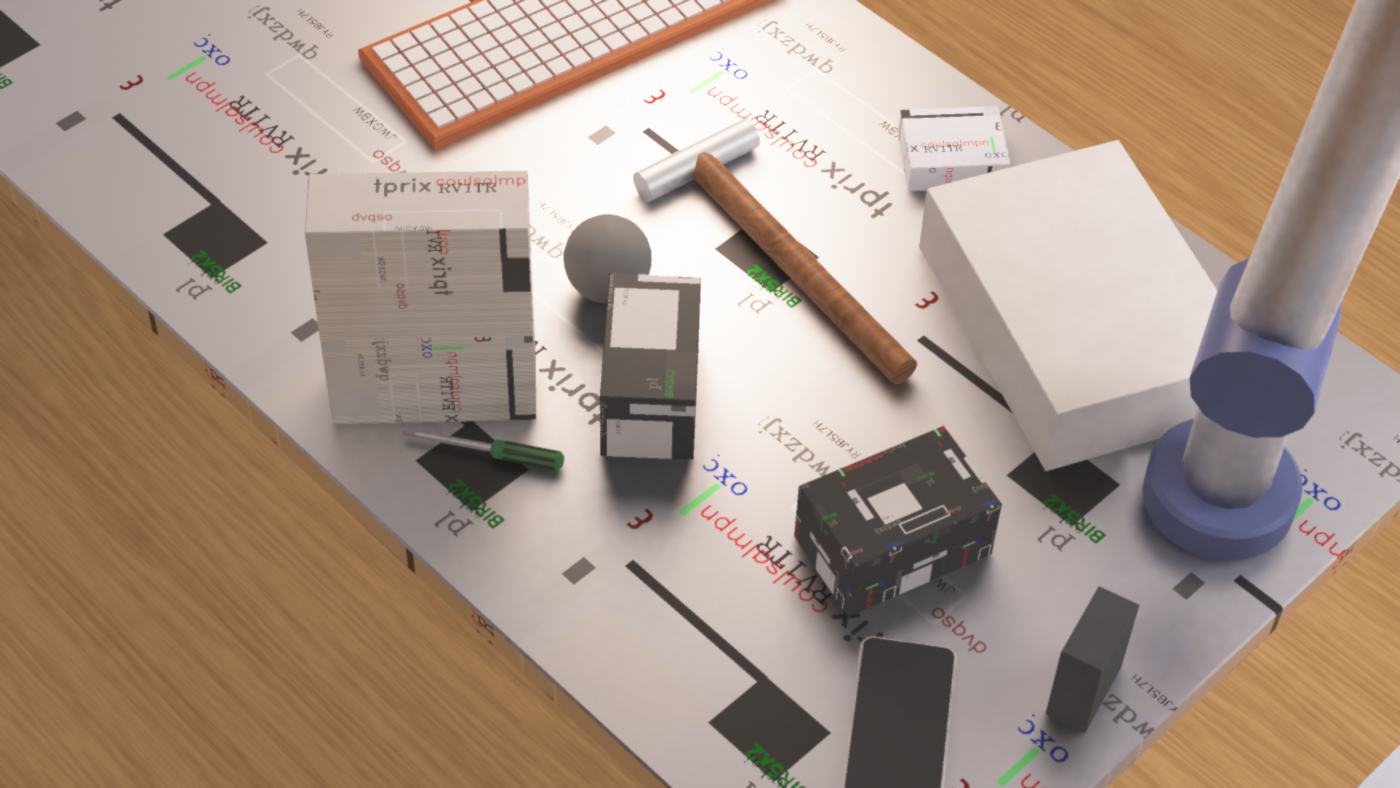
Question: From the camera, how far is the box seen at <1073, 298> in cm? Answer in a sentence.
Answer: Its depth is about 188 cm.

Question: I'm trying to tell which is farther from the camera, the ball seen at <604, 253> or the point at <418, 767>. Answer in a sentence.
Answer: My answer is the point at <418, 767>.

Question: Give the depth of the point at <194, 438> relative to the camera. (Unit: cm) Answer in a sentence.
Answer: The camera is 281 cm from the point at <194, 438>.

